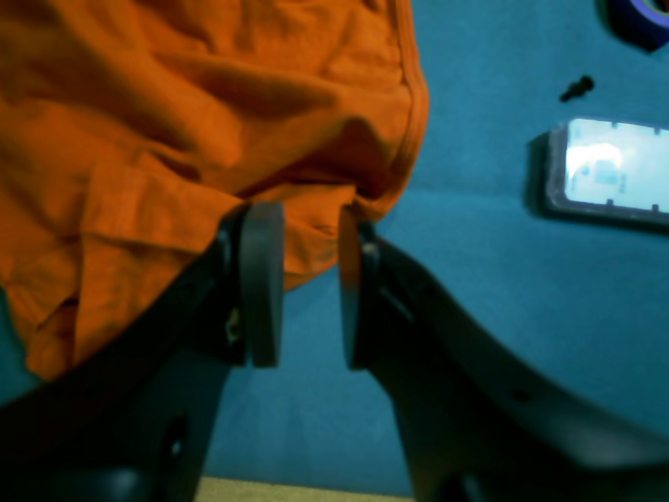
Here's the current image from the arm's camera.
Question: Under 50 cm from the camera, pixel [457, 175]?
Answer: Yes

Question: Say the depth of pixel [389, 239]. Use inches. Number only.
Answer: 8.4

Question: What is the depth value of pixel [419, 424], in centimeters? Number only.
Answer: 7.6

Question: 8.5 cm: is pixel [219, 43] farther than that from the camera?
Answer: Yes

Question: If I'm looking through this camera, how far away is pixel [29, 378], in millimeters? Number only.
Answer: 186

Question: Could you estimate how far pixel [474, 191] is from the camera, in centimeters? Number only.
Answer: 22.2

